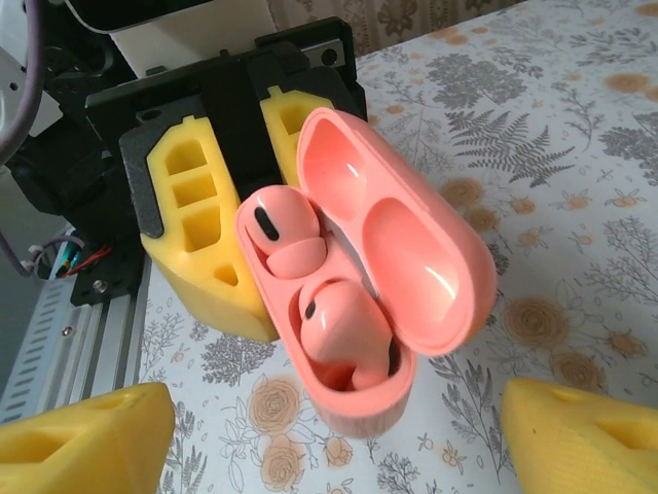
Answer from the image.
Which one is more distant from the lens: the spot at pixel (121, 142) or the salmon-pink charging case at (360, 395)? Of the spot at pixel (121, 142) and the salmon-pink charging case at (360, 395), the more remote from the camera is the spot at pixel (121, 142).
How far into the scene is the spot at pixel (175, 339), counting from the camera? Seen from the camera, the spot at pixel (175, 339) lies at a depth of 34.9 cm.
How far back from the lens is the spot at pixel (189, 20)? The camera is separated from the spot at pixel (189, 20) by 13.3 cm.
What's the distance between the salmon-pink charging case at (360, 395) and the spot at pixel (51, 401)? distance from the salmon-pink charging case at (360, 395) to the spot at pixel (51, 401) is roughly 37.5 cm
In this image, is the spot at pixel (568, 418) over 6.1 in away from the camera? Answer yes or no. No
